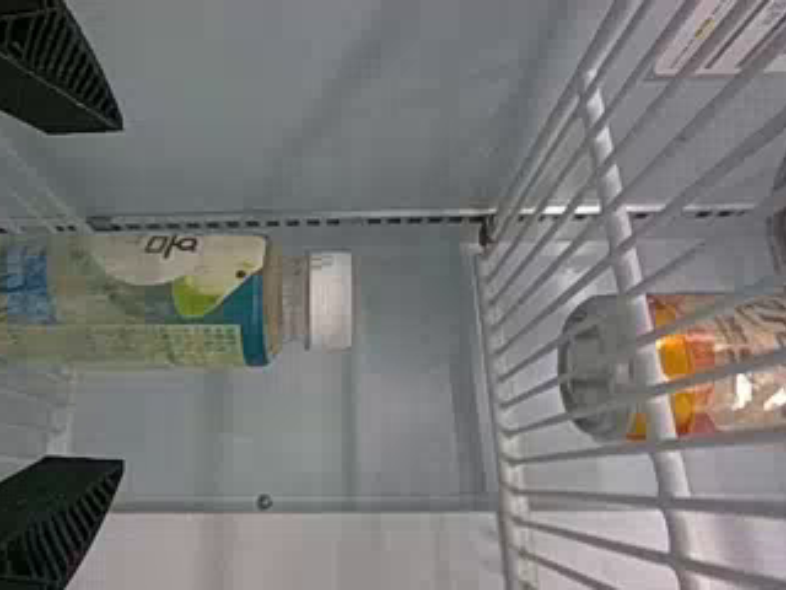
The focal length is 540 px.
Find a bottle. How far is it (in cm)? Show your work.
Location: (136, 301)
Opposite edges: (120, 234), (120, 367)
Size in the image = 367 - 234 = 133 px
True size ≈ 5.2 cm
Depth = focal length * true size / size in the image = 540 * 5.2 / 133 = 21.1 cm
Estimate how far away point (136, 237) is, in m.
0.209
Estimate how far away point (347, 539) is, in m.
0.322
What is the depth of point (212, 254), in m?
0.201
